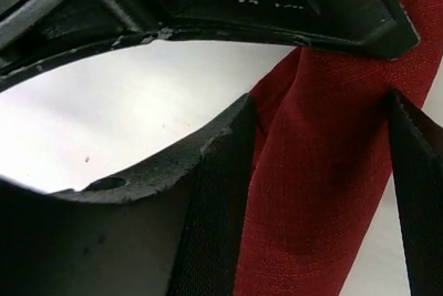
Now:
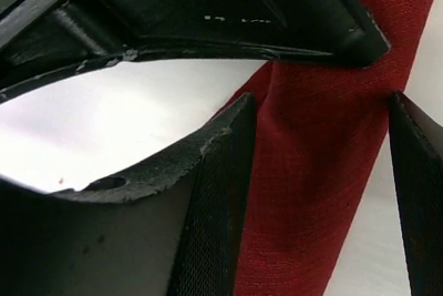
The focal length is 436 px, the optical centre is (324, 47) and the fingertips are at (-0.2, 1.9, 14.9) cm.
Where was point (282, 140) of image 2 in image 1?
[308, 130]
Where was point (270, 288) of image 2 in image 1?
[292, 280]
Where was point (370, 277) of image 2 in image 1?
[391, 275]
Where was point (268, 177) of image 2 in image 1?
[293, 168]
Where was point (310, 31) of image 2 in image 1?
[342, 19]
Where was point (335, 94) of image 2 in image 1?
[364, 85]
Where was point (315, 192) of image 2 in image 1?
[343, 181]
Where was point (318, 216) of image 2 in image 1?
[344, 207]
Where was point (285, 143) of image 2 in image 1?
[310, 133]
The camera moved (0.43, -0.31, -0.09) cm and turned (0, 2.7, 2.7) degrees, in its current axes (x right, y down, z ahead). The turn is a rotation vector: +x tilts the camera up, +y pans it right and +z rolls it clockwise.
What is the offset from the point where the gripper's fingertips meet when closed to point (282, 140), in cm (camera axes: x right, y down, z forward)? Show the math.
Same point in image 1: (308, 130)
Lens distortion: small
Corrected for the turn = (308, 130) rotated by (0, -2.7, -2.7) degrees = (291, 131)
Shift in x = 291 − 282 = 9 px, too small to triangulate
Depth ≈ 15.4 cm
Right of the camera = (x − centre x) × depth ÷ focal length = (282 − 324) × 15.4 ÷ 436 = -1.5 cm
Down from the camera = (y − centre y) × depth ÷ focal length = (140 − 47) × 15.4 ÷ 436 = 3.3 cm
From the fingertips = (right, down, depth) − fingertips = (-1.5, 3.3, 15.4) − (-0.2, 1.9, 14.9) = (-1.3, 1.4, 0.5) cm
Between the fingers? maybe
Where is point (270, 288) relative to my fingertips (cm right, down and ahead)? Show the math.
Same point in image 1: (292, 280)
Lens distortion: small
Corrected for the turn = (292, 280) rotated by (0, -2.7, -2.7) degrees = (282, 283)
Shift in x = 282 − 270 = 12 px
Pixels from centre = 282 − 324 = -42 px
Depth = (focal length × move right − pixels from centre × move ahead) ÷ shift = (436 × 0.43 − (-42) × (-0.09)) ÷ 12 = (187.48 − 3.78) ÷ 12 = 183.7 ÷ 12 = 15.3 cm
Right of the camera = (x − centre x) × depth ÷ focal length = (270 − 324) × 15.3 ÷ 436 = -1.9 cm
Down from the camera = (y − centre y) × depth ÷ focal length = (288 − 47) × 15.3 ÷ 436 = 8.5 cm
From the fingertips = (right, down, depth) − fingertips = (-1.9, 8.5, 15.3) − (-0.2, 1.9, 14.9) = (-1.7, 6.6, 0.4) cm
Between the fingers? no
